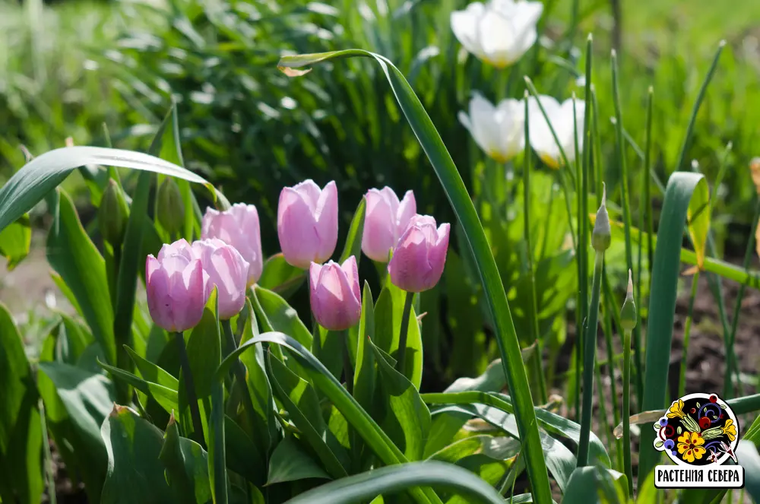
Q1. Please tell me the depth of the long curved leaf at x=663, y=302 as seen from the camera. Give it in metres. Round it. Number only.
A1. 0.69

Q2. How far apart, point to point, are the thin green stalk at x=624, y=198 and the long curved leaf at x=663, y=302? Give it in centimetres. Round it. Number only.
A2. 18

